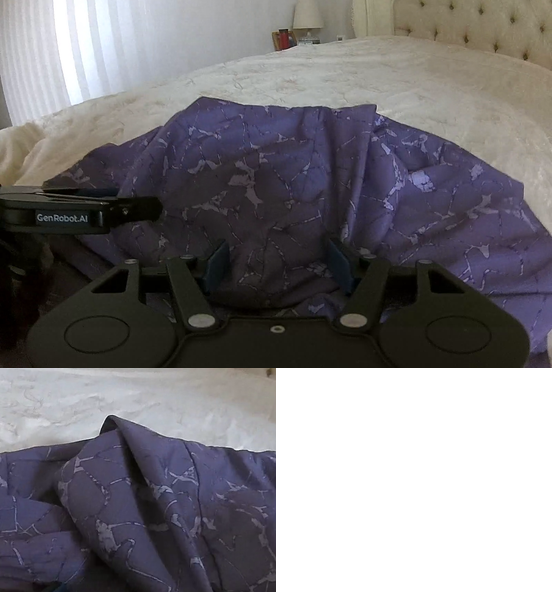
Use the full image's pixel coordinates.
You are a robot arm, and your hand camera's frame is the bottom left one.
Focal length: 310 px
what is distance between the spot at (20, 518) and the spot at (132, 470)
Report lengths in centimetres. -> 7.6 cm.
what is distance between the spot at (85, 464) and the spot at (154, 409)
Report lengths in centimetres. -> 35.7 cm.
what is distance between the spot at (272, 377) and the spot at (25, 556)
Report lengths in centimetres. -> 131.1 cm.
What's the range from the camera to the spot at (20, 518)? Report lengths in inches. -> 6.8 in.
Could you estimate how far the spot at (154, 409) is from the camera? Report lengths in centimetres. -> 52.5 cm.
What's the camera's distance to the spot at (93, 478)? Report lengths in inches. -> 7.3 in.
